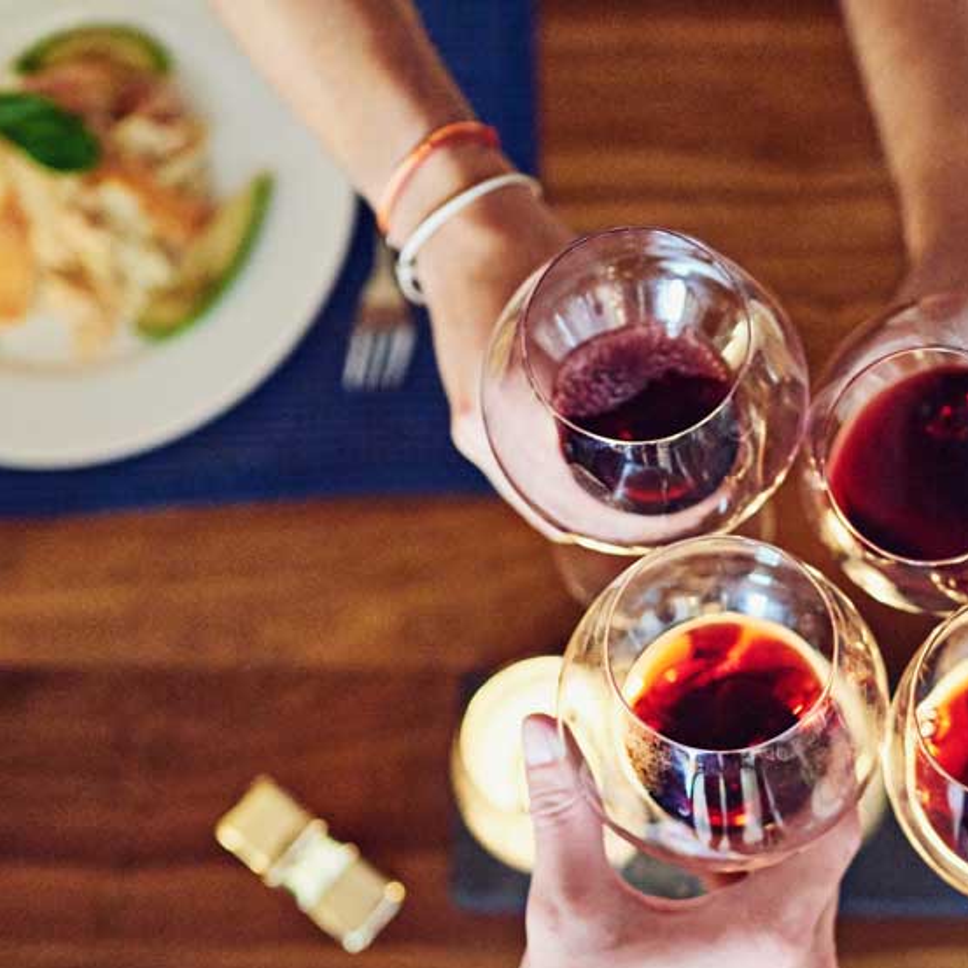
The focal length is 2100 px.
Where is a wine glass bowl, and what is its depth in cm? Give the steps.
Position in the image: (723, 706)
Edge pixels: (681, 543), (767, 863)
Size in pixels = √((767 - 681)² + (863 - 543)²) = 331 px
Actual size ≈ 10.1 cm
Depth = focal length · actual size / size in pixels = 2100 · 10.1 / 331 = 64.1 cm
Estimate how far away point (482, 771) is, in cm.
77.7
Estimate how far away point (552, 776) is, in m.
0.66
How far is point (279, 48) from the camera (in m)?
0.79
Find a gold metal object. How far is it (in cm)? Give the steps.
Position in the image: (310, 865)
Edge pixels: (237, 804), (385, 926)
Size in pixels = √((385 - 237)² + (926 - 804)²) = 192 px
Actual size ≈ 7.2 cm
Depth = focal length · actual size / size in pixels = 2100 · 7.2 / 192 = 78.8 cm
